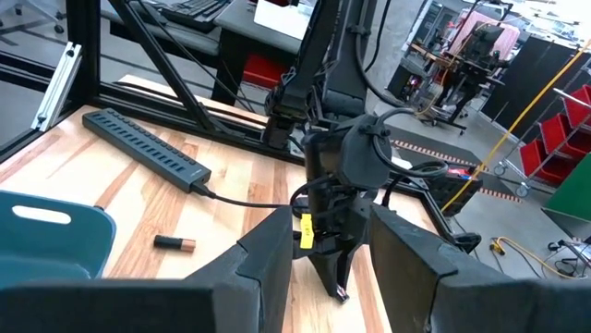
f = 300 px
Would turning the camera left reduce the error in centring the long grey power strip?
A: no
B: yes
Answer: B
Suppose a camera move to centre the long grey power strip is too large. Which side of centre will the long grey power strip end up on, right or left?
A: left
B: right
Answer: B
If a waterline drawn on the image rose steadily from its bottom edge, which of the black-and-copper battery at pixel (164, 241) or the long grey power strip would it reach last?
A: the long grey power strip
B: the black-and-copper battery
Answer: A
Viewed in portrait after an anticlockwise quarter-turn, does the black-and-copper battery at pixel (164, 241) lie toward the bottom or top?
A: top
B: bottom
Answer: B
